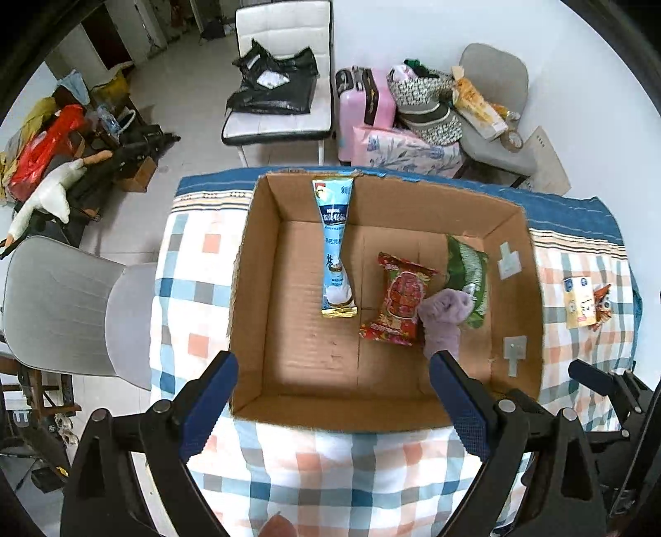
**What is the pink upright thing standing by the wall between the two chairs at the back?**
It is a suitcase.

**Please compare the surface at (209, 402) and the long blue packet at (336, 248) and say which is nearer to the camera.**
The surface at (209, 402).

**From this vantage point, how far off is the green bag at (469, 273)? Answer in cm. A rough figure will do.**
29 cm.

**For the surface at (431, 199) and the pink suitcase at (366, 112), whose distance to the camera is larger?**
The pink suitcase at (366, 112).

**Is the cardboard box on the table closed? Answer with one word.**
No

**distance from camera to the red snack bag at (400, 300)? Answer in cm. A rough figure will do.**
31 cm.

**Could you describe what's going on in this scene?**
A table with a checked cloth holds an open cardboard box containing a few packets and a soft cloth, with two more small items to the right of the box. Dark robotic gripper arms reach in from the bottom of the view. Around the table are chairs, some piled with bags and clothes, and a suitcase stands against the wall.

